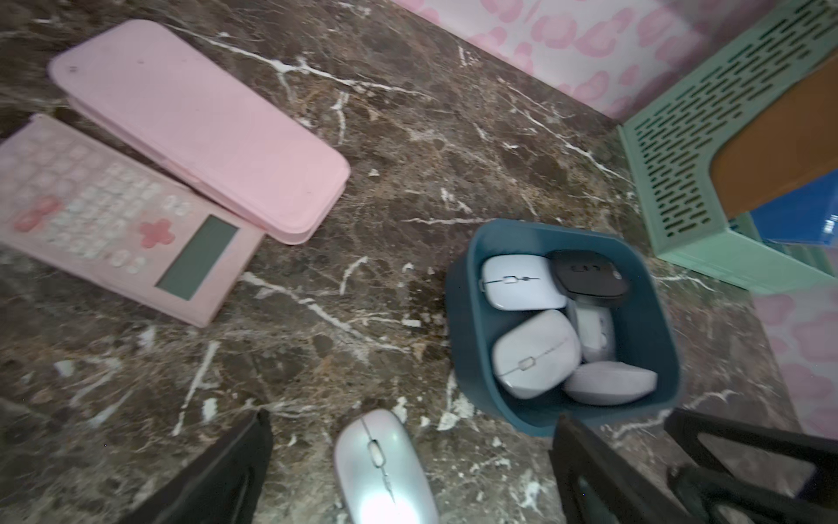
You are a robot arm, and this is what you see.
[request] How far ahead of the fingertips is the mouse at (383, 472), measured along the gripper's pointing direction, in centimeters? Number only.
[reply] 5.6
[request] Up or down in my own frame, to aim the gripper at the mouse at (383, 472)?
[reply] down
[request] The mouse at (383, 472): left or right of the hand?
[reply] left
